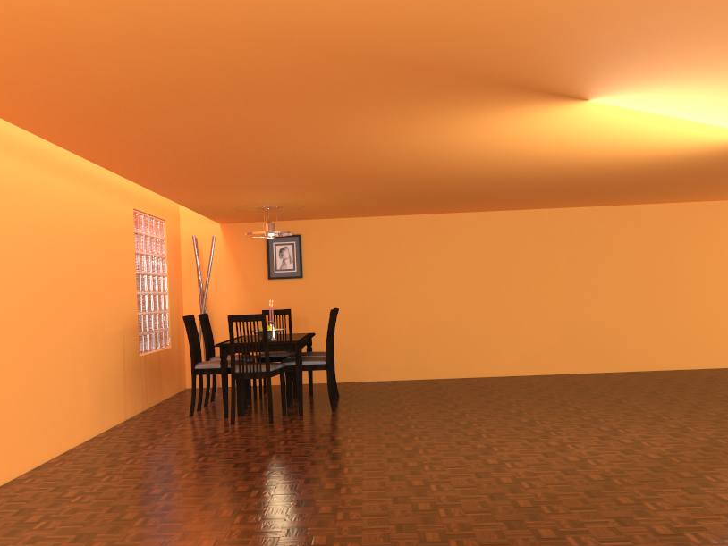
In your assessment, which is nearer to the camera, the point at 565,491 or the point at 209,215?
the point at 565,491

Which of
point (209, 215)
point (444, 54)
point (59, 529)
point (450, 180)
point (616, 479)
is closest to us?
point (444, 54)

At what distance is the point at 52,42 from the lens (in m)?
2.39

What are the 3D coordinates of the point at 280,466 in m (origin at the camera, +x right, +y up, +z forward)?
(-0.45, -1.05, 4.25)

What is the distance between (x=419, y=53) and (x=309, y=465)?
7.89 ft

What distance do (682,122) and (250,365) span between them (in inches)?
129

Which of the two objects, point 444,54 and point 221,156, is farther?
point 221,156

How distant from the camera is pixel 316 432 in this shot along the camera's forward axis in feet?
17.3

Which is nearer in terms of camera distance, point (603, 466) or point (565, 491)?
point (565, 491)

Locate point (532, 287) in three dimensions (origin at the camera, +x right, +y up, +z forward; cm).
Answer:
(174, -15, 826)

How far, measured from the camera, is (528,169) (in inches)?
215

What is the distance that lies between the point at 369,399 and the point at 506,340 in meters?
2.02

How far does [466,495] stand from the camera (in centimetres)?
351

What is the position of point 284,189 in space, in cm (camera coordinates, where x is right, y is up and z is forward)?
(-59, 62, 586)

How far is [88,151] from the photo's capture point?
13.4ft

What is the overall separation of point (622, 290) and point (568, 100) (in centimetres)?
516

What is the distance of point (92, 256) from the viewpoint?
5558 mm

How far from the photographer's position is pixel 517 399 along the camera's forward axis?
21.4ft

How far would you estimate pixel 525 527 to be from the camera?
301cm

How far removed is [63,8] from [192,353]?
14.3 feet

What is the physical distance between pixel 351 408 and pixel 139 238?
237cm

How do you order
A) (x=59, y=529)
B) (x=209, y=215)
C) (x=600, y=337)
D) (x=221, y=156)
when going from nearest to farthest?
(x=59, y=529) < (x=221, y=156) < (x=209, y=215) < (x=600, y=337)

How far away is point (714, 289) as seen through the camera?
8.26 meters
